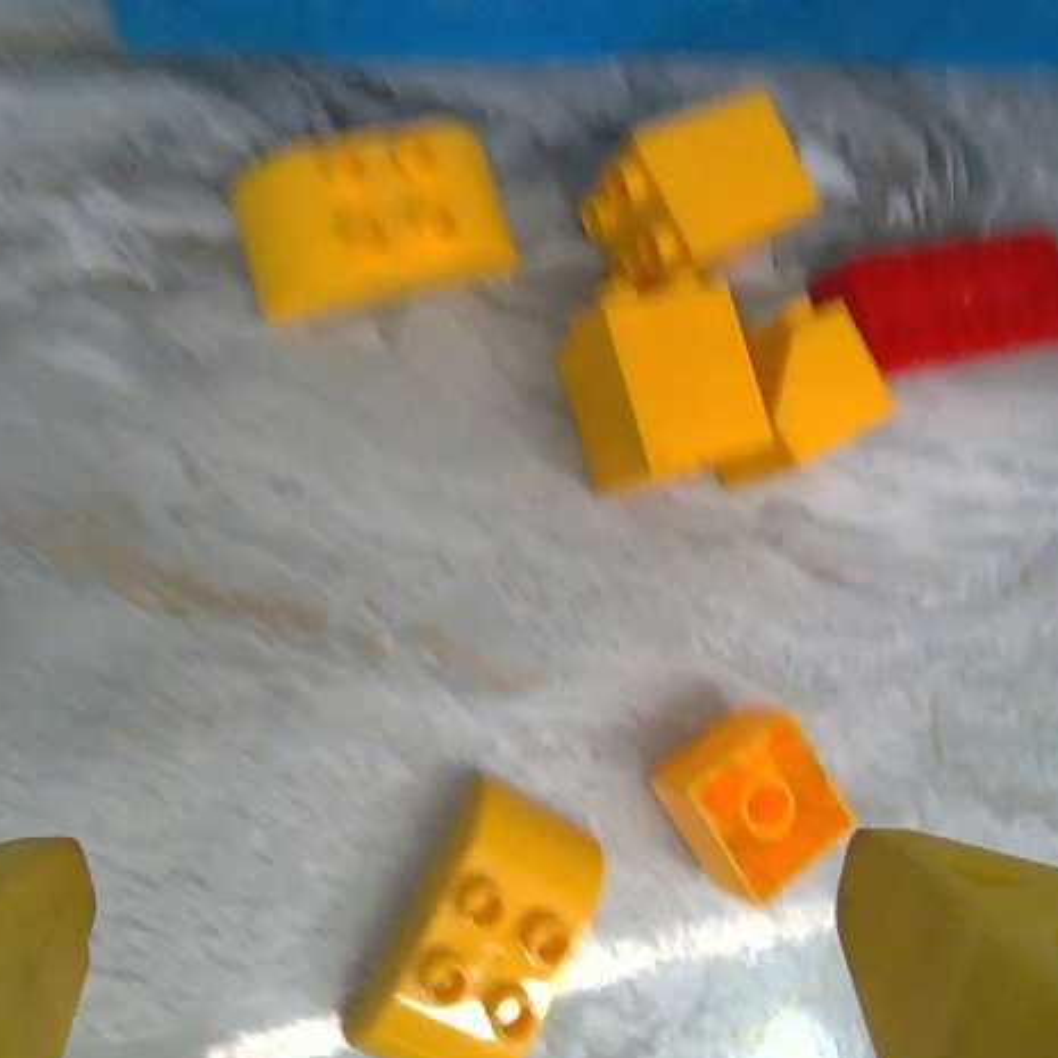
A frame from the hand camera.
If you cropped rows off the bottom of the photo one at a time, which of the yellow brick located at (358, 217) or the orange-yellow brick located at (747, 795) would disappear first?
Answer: The orange-yellow brick.
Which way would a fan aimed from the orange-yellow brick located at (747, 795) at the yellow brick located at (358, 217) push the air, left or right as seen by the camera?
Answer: Left.
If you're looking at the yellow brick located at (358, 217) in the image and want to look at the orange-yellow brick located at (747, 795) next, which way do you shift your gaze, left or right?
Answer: Right.
